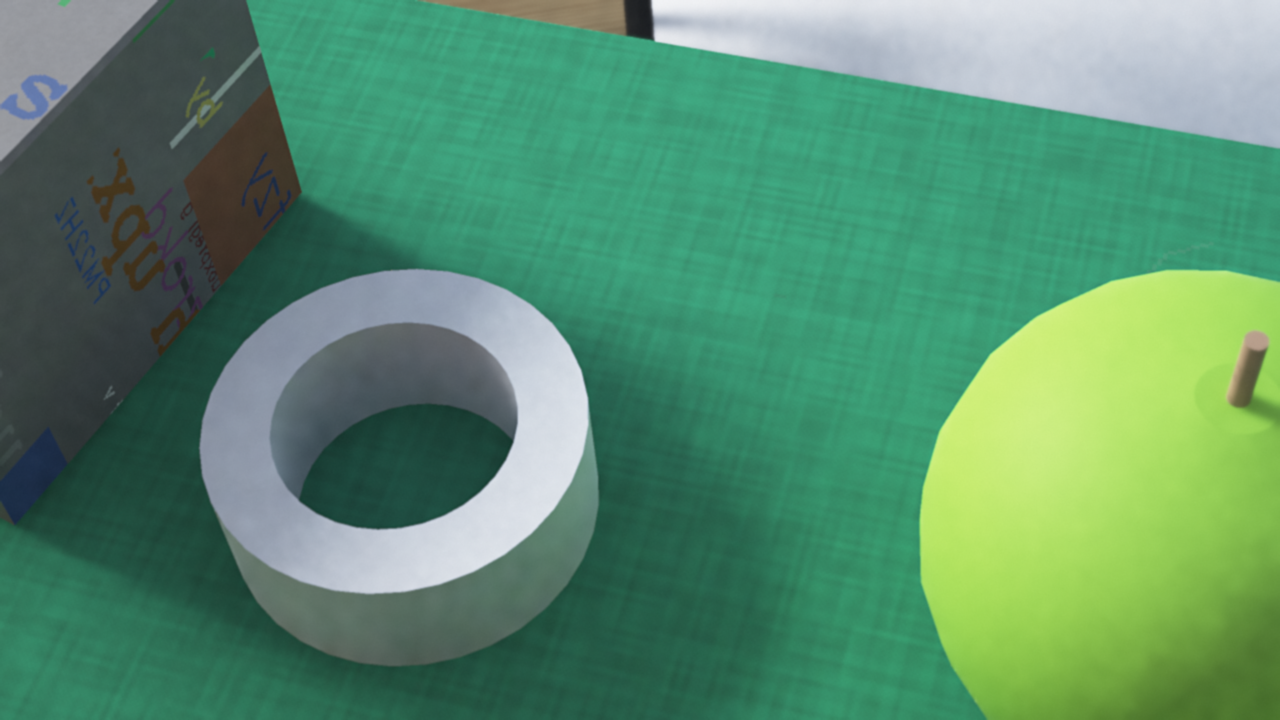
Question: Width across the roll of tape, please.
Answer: 4.8 cm

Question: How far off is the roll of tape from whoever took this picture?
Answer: 27.9 cm

